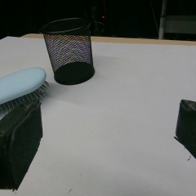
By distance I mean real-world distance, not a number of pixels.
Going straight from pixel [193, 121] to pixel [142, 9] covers 1.97 m.
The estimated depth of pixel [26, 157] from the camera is 0.08 m.
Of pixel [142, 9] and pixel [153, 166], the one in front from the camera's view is pixel [153, 166].
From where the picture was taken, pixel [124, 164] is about 0.19 m away.
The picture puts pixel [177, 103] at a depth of 0.26 m.
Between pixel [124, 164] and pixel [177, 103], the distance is 0.13 m.
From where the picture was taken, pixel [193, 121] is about 0.09 m away.
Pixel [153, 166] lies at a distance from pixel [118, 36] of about 2.03 m.
